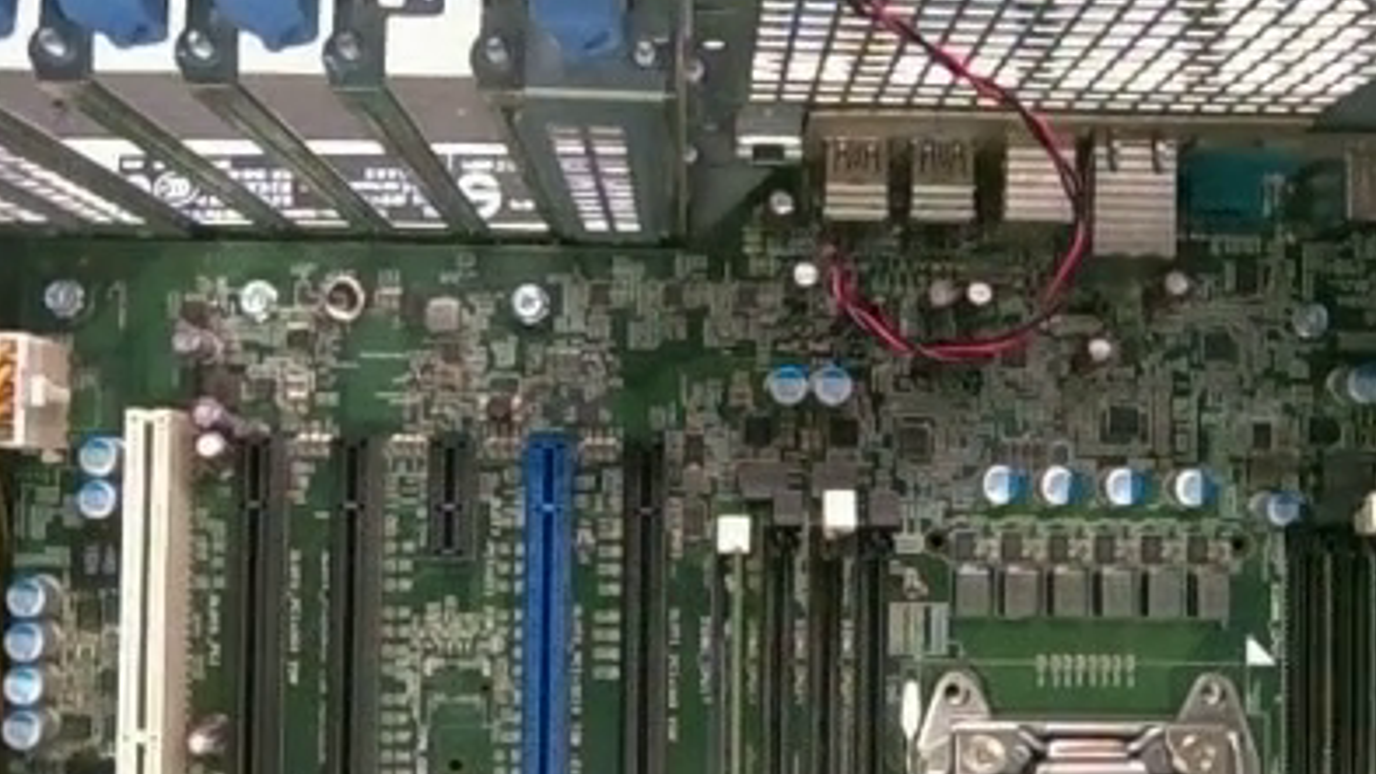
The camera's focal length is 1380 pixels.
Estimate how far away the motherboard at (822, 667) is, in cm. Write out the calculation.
Real size ≈ 27.9 cm
Edge pixels: (16, 744), (1299, 623)
Size in pixels = √((1299 - 16)² + (744 - 623)²) = 1289 px
Depth = focal length · real size / size in pixels = 1380 · 27.9 / 1289 = 29.9 cm
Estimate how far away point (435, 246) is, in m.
0.304
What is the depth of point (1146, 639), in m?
0.305
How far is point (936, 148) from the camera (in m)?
0.290
